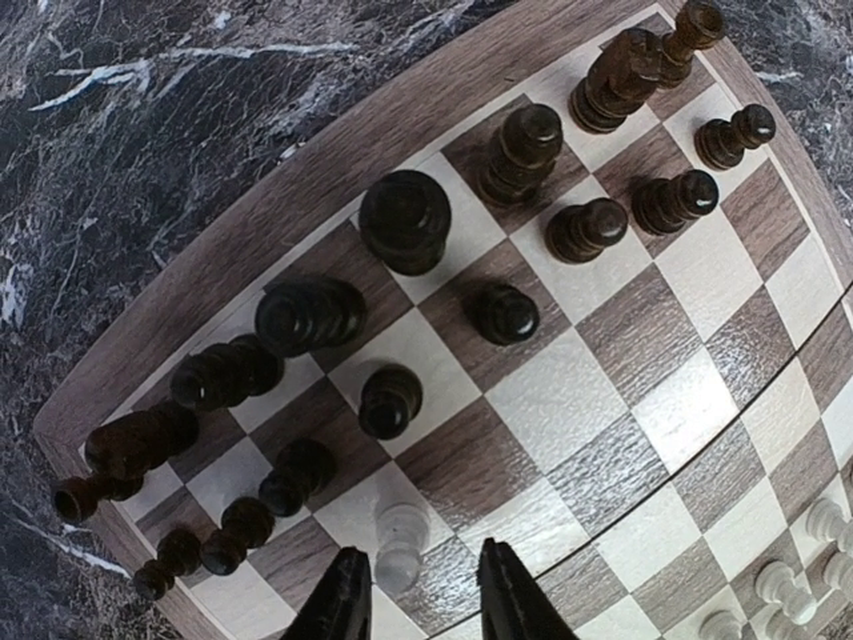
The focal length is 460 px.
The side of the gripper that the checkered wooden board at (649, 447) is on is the right.
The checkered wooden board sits 11.9 cm from the camera.
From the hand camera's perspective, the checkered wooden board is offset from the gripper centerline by 0.5 cm up.
